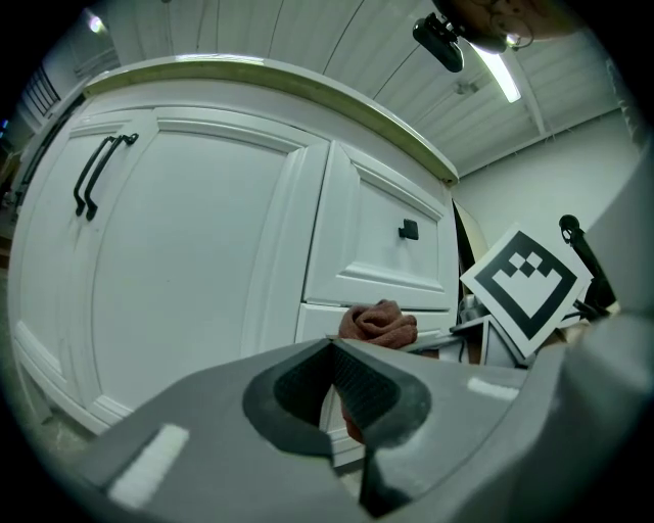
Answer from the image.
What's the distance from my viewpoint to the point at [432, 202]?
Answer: 26.6 cm.
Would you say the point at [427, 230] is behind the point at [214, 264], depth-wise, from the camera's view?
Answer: Yes.
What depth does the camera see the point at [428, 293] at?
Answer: 22.9 cm.
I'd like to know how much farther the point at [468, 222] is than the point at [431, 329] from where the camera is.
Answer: 136.4 cm.
